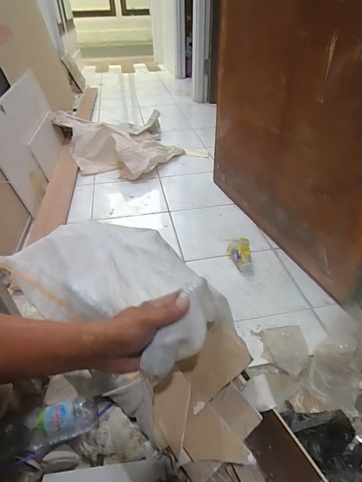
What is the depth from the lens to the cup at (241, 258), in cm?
93.5
